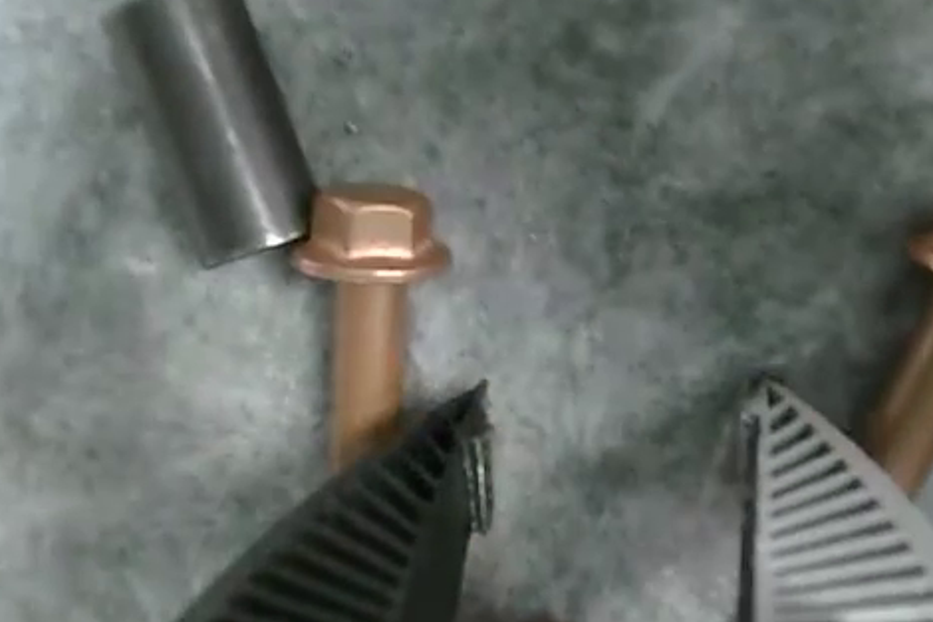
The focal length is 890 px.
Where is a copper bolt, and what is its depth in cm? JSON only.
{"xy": [372, 243], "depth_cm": 11.0}
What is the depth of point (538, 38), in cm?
11.3
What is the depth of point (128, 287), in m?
0.129
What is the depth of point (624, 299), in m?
0.118
